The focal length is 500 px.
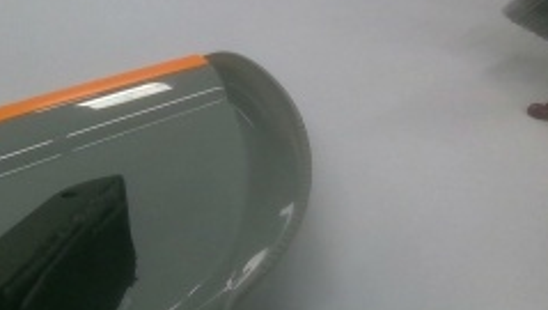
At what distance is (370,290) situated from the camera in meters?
0.17

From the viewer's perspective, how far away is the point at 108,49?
262 millimetres

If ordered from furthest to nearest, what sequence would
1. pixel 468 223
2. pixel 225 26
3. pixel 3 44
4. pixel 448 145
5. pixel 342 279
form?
pixel 225 26 → pixel 3 44 → pixel 448 145 → pixel 468 223 → pixel 342 279

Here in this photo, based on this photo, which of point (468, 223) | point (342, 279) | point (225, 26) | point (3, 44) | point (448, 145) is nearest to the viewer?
point (342, 279)

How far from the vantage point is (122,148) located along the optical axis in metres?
0.21

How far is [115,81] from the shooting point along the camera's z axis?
236mm

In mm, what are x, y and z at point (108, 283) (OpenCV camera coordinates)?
(-25, 19, 75)

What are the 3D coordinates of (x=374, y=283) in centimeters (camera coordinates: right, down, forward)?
(3.6, 4.5, 17.4)

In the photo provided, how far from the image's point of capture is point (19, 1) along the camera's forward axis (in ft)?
0.95

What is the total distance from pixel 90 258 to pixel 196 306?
96 mm

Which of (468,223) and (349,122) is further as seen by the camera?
(349,122)

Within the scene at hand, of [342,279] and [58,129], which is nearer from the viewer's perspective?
[342,279]

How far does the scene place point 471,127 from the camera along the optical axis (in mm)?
239

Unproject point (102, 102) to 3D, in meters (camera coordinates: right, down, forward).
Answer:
(-0.076, -0.023, 0.225)

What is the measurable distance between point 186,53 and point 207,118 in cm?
5.7

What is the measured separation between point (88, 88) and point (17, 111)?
0.03 meters

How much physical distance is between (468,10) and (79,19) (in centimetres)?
24.2

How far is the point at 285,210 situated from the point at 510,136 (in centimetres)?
12.3

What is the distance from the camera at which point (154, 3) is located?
0.30 m

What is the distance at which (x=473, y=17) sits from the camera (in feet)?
1.05

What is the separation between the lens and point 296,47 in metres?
0.28

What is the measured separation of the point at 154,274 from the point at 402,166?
11.3 centimetres

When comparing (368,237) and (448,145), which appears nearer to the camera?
(368,237)
